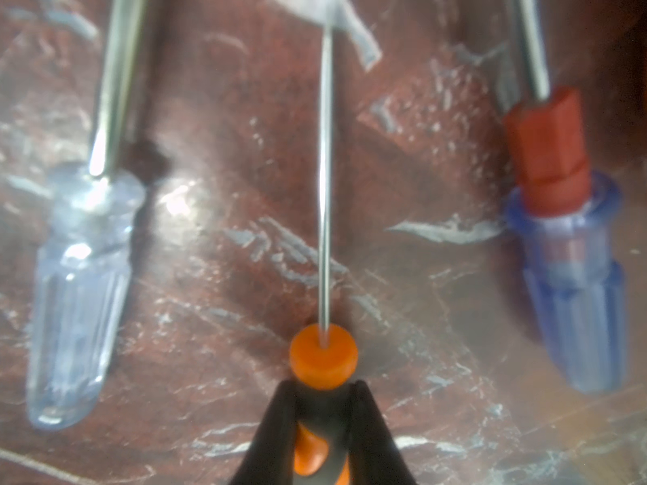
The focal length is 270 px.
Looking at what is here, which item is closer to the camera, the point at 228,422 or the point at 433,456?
the point at 228,422

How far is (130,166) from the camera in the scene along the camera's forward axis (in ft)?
0.20

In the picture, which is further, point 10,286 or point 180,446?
point 180,446

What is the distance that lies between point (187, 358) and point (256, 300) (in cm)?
3.3

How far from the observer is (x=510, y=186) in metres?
0.07

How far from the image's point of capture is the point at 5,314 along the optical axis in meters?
0.07

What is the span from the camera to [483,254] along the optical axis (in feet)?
0.27

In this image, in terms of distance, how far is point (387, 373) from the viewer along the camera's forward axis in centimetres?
10.6

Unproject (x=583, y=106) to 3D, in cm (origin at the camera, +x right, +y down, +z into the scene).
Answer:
(6.2, -3.0, 6.6)

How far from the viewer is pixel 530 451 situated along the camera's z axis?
155 mm

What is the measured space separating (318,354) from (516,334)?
0.253 feet

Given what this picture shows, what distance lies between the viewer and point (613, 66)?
0.204 ft

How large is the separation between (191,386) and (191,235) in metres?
0.06

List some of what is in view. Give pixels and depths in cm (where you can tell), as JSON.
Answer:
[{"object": "red collar", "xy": [550, 157], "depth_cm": 5.6}, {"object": "orange-handled screwdriver", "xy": [324, 356], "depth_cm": 8.2}, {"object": "clear-handled screwdriver", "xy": [77, 294]}]

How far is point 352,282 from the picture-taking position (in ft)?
0.27

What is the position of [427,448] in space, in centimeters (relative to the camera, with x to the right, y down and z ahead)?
(5.2, 9.6, 13.9)

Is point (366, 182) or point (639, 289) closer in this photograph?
point (366, 182)

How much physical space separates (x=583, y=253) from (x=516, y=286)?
28 mm
